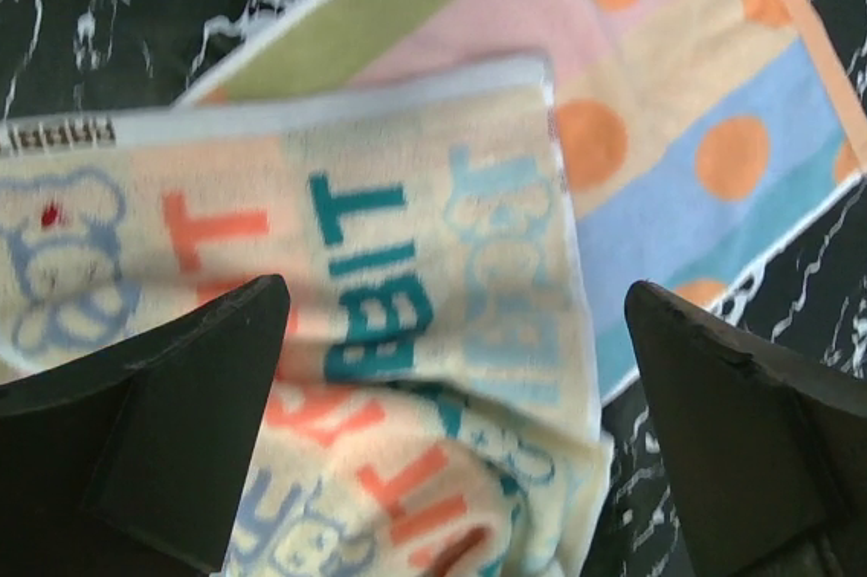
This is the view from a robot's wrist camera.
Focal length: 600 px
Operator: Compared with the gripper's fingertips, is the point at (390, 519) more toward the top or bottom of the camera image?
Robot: bottom
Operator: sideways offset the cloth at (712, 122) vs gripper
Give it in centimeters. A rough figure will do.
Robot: right: 13 cm
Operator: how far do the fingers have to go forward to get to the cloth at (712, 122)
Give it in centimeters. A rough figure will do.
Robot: about 15 cm
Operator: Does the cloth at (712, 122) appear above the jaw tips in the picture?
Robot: yes
